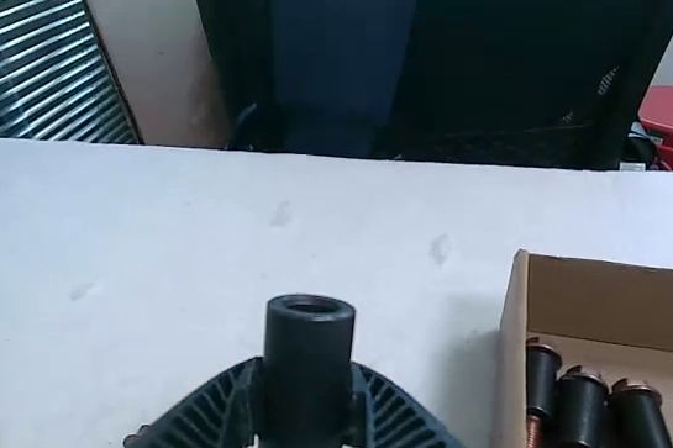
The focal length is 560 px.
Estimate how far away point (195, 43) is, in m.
1.549
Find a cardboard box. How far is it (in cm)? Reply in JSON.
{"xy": [603, 298], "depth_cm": 26.0}
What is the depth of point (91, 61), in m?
1.148
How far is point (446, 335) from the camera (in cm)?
28.7
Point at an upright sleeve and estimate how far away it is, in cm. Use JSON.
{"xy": [309, 331], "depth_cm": 11.8}
